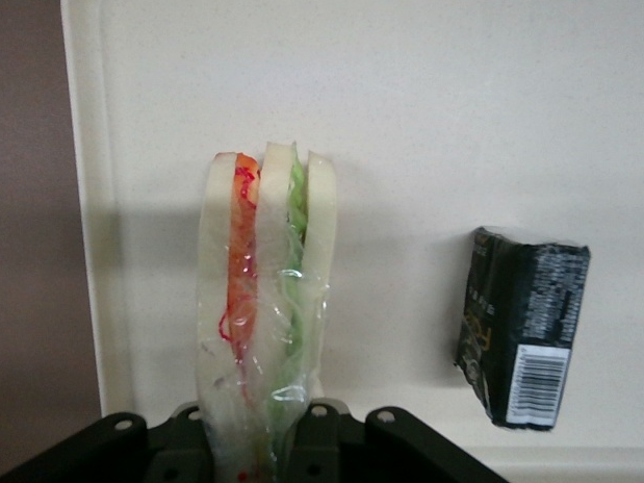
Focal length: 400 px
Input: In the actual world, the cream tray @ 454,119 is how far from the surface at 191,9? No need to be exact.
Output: 13 centimeters
